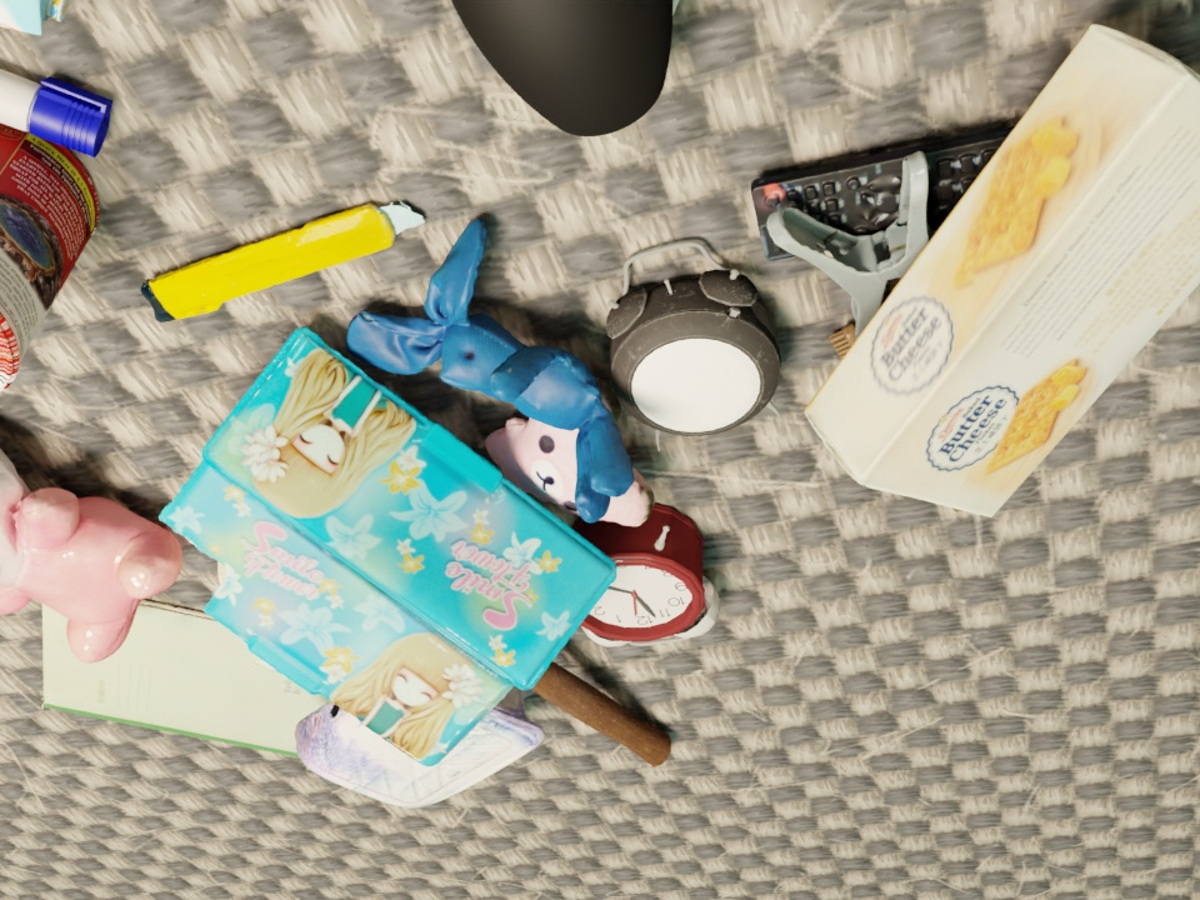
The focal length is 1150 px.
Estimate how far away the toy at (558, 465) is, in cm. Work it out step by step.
Edges: (489, 435), (649, 515)
Physical span ≈ 10.4 cm
Apparent span = √((649 − 489)² + (515 − 435)²) = 179 px
Depth = focal length × physical span / apparent span = 1150 × 10.4 / 179 = 66.8 cm
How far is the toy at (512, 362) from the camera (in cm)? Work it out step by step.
Edges: (430, 280), (629, 523)
Physical span ≈ 16.3 cm
Apparent span = √((629 − 430)² + (523 − 280)²) = 314 px
Depth = focal length × physical span / apparent span = 1150 × 16.3 / 314 = 59.7 cm
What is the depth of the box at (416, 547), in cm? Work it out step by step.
Edges: (209, 437), (538, 682)
Physical span ≈ 23.3 cm
Apparent span = √((538 − 209)² + (682 − 437)²) = 410 px
Depth = focal length × physical span / apparent span = 1150 × 23.3 / 410 = 65.4 cm
